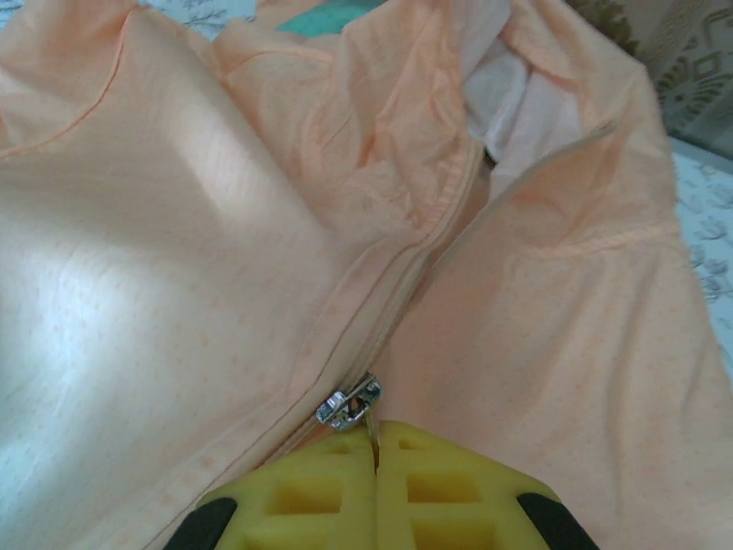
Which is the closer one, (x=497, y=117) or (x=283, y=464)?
(x=283, y=464)

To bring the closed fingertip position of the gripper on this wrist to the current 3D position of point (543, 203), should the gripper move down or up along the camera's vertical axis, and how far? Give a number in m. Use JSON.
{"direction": "up", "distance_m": 0.072}

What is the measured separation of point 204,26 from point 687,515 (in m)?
0.387

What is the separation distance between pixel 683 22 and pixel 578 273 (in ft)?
0.482

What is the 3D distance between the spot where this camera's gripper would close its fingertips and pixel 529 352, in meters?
0.133

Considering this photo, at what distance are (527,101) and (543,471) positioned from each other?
0.626 feet

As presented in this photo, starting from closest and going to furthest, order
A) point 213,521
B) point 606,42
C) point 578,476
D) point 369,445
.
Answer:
point 213,521 → point 369,445 → point 578,476 → point 606,42

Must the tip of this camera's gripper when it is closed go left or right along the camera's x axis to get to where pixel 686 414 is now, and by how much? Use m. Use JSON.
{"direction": "right", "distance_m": 0.132}

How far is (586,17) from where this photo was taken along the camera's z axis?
0.255 m

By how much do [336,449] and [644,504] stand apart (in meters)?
0.162

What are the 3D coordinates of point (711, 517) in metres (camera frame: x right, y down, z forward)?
(0.132, 0.094, 0.172)

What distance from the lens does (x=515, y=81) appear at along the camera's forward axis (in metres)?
0.253

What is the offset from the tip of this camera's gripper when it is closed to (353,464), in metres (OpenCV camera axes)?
(-0.004, -0.005, -0.021)

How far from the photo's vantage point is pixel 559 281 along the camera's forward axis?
217 millimetres

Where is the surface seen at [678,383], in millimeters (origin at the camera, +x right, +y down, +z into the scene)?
(133, 47, 191)

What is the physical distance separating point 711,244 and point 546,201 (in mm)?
101

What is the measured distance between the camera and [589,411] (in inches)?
7.54

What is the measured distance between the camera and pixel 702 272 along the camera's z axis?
238mm

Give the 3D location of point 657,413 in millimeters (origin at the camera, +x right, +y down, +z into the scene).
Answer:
(122, 59, 187)

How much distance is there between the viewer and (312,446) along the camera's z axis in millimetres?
80

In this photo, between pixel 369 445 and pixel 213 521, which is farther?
pixel 369 445

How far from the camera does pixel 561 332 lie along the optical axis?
0.678ft

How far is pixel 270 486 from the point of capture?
0.067m

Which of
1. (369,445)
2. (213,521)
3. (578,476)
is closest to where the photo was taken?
(213,521)

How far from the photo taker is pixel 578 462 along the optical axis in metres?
0.183

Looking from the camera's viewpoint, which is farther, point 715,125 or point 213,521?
point 715,125
